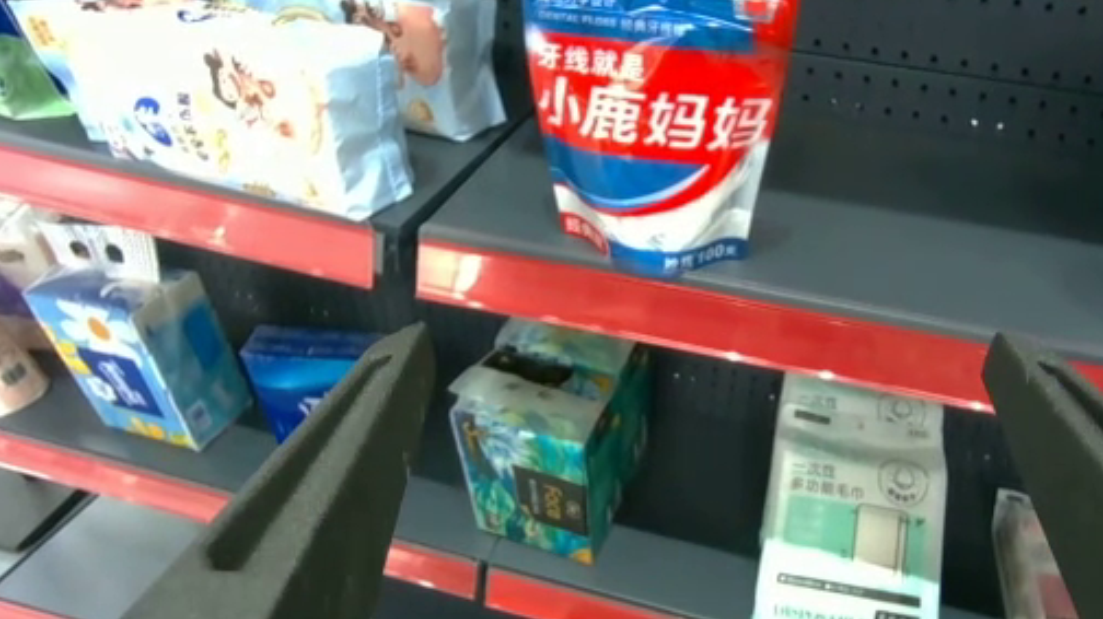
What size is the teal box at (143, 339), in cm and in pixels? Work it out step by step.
Real size ≈ 19.8 cm
Opposite edges: (101, 272), (207, 441)
Size in pixels = √((207 - 101)² + (441 - 272)²) = 199 px
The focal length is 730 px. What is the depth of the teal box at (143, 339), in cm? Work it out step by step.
Depth = focal length × real size / size in pixels = 730 × 19.8 / 199 = 72.6 cm
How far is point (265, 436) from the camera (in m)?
0.824
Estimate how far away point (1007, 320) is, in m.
0.426
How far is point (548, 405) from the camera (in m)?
0.625
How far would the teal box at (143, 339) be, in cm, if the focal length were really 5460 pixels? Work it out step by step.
Depth = focal length × real size / size in pixels = 5460 × 19.8 / 199 = 543.3 cm
